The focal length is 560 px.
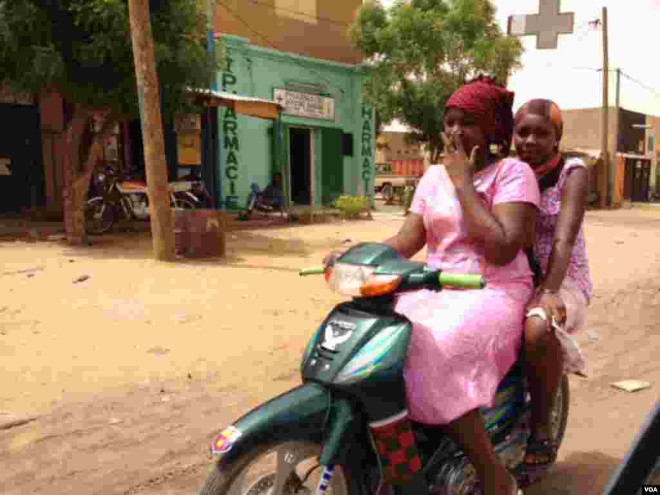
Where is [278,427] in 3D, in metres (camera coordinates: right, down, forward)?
(-0.14, 0.49, 1.53)

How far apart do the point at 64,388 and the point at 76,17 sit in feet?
19.6

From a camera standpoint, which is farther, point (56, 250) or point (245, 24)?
point (245, 24)

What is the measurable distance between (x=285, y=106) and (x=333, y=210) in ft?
11.4

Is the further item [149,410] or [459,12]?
[459,12]

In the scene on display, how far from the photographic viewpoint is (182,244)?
303 inches

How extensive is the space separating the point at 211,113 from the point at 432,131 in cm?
889

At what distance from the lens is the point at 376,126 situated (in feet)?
72.3

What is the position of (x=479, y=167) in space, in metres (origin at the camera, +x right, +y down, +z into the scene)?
(0.54, -0.29, 2.01)

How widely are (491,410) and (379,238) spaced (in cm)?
892

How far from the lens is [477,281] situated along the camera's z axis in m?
1.56

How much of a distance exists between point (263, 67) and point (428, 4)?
757 centimetres

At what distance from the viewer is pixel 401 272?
1.62 m

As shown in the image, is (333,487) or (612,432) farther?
(612,432)

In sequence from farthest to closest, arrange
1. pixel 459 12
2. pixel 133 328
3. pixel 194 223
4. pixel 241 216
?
1. pixel 459 12
2. pixel 241 216
3. pixel 194 223
4. pixel 133 328

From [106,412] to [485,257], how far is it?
2.29 metres

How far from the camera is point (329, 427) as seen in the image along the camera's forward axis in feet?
5.31

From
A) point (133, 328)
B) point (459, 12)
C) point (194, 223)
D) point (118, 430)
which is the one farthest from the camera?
point (459, 12)

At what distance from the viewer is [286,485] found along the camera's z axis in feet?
5.44

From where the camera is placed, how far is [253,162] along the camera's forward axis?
15.7 meters

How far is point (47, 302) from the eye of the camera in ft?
17.2

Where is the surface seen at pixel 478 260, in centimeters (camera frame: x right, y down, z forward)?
(51, 4, 191)

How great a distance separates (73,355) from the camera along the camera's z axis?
3918mm
